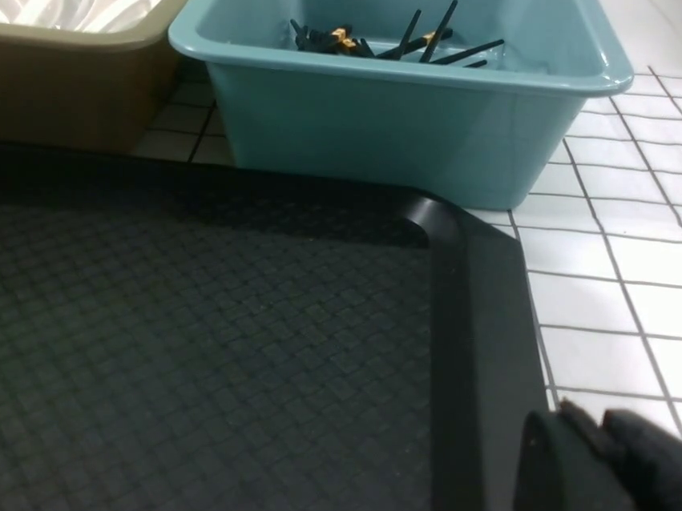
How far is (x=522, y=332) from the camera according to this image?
1.054ft

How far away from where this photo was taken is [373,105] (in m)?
0.385

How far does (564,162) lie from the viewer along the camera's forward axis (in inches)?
19.90

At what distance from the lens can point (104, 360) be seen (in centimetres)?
31.6

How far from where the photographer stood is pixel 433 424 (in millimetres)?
301

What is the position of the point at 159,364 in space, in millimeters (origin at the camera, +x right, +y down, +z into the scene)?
(-80, 48, 317)

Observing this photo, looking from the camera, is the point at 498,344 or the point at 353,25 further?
the point at 353,25

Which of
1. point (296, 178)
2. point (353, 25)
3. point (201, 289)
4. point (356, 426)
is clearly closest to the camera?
point (356, 426)

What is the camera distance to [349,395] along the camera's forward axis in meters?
0.312

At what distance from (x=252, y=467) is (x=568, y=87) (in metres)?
0.231

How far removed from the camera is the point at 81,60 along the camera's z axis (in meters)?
0.374

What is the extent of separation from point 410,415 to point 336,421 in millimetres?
32

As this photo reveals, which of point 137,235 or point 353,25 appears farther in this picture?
point 353,25

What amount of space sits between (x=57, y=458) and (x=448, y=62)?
1.403 feet

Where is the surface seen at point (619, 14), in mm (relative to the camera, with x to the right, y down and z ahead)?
(282, -245, 759)

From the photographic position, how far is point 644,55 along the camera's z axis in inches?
26.55

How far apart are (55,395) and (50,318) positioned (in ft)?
0.163

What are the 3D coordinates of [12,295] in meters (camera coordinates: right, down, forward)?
(-0.158, 0.019, 0.345)

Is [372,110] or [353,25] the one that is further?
[353,25]

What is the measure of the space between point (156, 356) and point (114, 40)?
0.526ft

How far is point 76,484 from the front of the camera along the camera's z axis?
0.264 m

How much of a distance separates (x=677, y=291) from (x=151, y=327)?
0.908ft

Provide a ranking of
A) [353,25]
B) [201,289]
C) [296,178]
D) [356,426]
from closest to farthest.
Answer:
1. [356,426]
2. [201,289]
3. [296,178]
4. [353,25]
